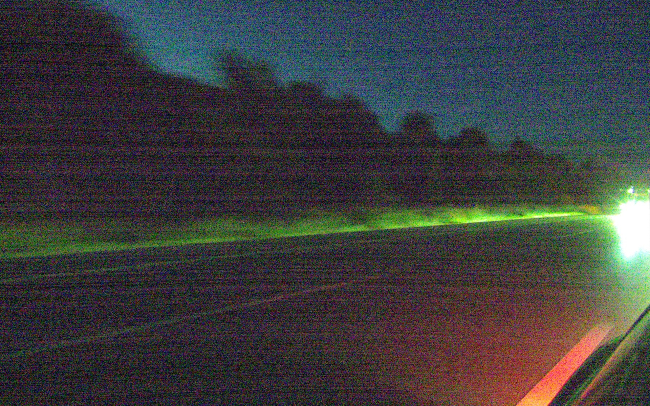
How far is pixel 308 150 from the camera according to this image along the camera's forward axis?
2235 centimetres

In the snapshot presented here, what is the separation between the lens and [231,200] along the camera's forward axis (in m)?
15.9

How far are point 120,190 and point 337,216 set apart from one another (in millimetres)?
9654

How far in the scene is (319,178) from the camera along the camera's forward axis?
2019 cm

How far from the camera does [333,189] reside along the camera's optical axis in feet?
72.2

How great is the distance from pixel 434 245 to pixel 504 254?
7.01ft

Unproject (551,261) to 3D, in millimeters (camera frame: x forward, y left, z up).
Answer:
(8329, -5718, -1482)

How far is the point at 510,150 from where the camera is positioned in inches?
2076

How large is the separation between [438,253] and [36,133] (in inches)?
553

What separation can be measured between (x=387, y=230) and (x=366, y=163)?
1049 cm

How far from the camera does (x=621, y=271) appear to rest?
7189mm

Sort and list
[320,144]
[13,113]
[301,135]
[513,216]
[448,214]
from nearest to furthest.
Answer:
[13,113]
[301,135]
[448,214]
[320,144]
[513,216]

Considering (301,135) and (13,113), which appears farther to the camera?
(301,135)

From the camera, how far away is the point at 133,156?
13428 millimetres

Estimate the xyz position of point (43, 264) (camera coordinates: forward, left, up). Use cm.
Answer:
(743, 614, -138)

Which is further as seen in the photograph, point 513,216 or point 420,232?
point 513,216

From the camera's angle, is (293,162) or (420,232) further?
(293,162)

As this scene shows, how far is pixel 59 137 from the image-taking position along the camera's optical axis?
12404 millimetres

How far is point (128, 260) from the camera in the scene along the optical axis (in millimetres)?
7902

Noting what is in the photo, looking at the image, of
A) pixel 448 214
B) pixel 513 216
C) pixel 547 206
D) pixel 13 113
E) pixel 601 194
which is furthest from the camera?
pixel 601 194

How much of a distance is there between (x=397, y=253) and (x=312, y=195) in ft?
35.6

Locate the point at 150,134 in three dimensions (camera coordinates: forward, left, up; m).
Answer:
(14.74, 7.46, 2.72)

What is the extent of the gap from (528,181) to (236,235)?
45.3m
